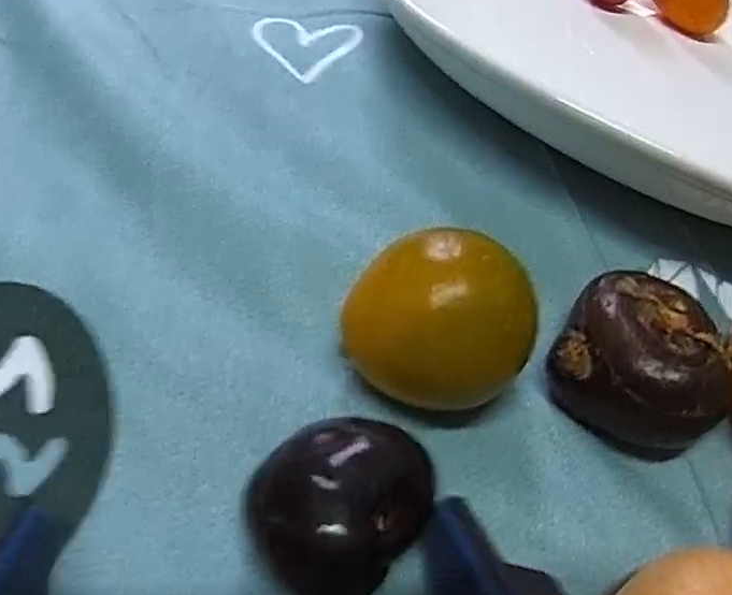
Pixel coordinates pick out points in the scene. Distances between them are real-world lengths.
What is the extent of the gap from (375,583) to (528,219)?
0.119 m

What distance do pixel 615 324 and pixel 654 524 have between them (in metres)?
0.046

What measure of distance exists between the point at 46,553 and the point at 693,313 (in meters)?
0.150

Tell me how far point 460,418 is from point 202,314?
2.57 inches

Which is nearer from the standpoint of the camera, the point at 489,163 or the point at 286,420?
the point at 286,420

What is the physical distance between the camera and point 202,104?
0.209 meters

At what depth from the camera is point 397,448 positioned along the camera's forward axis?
11.6 centimetres

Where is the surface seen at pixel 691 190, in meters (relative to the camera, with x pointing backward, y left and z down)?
(-0.170, -0.094, -0.030)

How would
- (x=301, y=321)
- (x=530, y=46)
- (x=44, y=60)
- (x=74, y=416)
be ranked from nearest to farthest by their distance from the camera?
(x=74, y=416) < (x=301, y=321) < (x=44, y=60) < (x=530, y=46)

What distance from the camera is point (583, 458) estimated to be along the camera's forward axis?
14.3cm

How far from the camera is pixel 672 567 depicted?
0.354 ft

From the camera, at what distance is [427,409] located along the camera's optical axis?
0.456 ft

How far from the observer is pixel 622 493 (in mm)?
139

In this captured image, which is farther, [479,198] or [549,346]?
[479,198]

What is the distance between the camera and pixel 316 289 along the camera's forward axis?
0.164m

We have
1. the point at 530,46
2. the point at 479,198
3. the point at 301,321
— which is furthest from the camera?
the point at 530,46

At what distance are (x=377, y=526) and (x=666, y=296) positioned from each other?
3.60 inches

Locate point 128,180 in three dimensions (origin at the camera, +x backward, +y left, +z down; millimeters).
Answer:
(-182, 68, -35)

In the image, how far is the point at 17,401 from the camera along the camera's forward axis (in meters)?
0.132

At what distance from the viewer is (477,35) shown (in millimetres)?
248

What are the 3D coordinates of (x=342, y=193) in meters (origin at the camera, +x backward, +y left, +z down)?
(-0.188, 0.006, -0.030)

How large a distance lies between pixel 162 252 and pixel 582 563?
126 millimetres

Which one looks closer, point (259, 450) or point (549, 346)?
point (259, 450)
